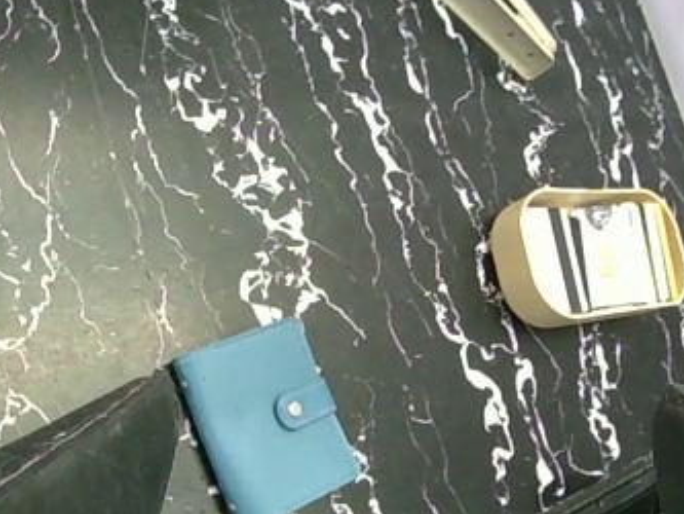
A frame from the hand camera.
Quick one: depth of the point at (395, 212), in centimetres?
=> 57.4
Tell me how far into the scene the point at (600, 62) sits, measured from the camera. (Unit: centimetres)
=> 76.0
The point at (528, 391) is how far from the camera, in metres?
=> 0.588
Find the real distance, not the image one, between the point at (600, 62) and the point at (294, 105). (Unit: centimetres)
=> 35.6
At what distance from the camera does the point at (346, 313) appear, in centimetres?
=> 52.7
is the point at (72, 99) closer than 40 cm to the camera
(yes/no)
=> No.
